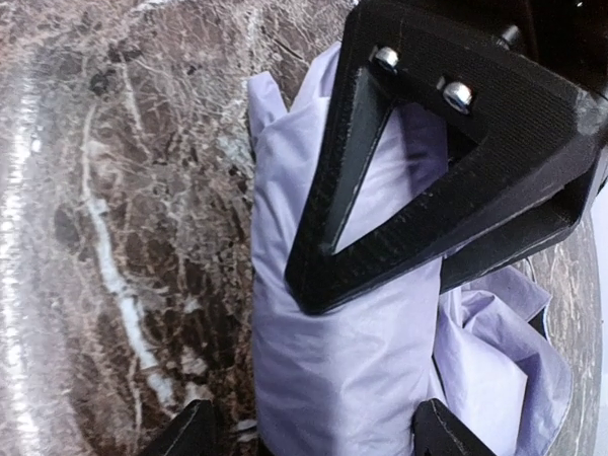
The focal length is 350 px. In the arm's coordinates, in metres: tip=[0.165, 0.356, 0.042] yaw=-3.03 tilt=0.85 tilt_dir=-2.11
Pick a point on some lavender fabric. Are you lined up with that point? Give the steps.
Lavender fabric: pixel (345, 376)
Going straight down, the gripper lands at: (314, 418)
Gap right in the image ≈ -0.001 m
Gap up in the image ≈ 0.016 m
Image right, in the arm's axes = (cos(yaw), sin(yaw)) = (cos(-3.03), sin(-3.03)) = (-0.994, -0.111)
Image up, in the arm's axes = (-sin(yaw), cos(yaw)) = (0.111, -0.994)
Move = gap right * image right + gap up * image up = -0.001 * (-0.994, -0.111) + 0.016 * (0.111, -0.994) = (0.003, -0.016) m
Target = tip + move = (0.165, 0.356) + (0.003, -0.016) = (0.168, 0.340) m
Length of the move = sqrt(0.003^2 + (-0.016)^2) = 0.016 m
Lined up (within 0.02 m)? 0.016 < 0.02, so yes
